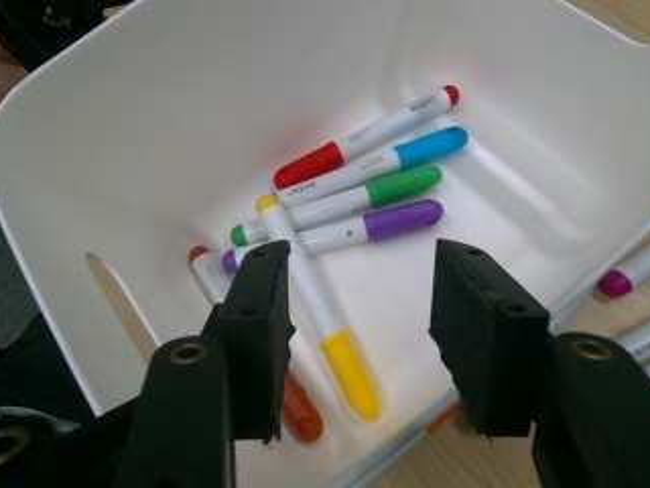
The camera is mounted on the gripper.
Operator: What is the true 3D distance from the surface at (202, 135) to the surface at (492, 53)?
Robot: approx 0.180 meters
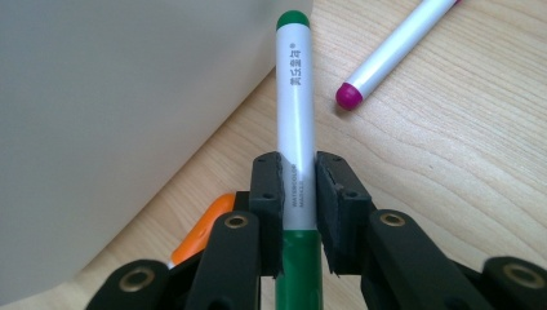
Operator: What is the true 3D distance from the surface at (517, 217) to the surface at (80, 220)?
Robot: approx 0.214 meters
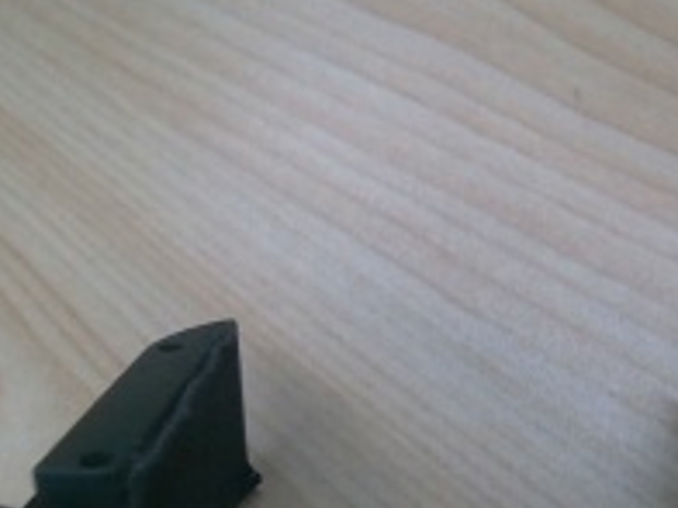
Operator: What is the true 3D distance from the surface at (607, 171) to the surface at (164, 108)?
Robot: approx 0.080 meters
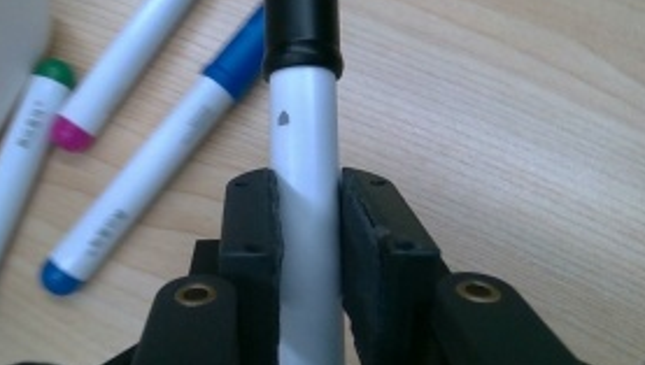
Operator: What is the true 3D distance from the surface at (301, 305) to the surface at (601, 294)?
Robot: approx 0.121 meters
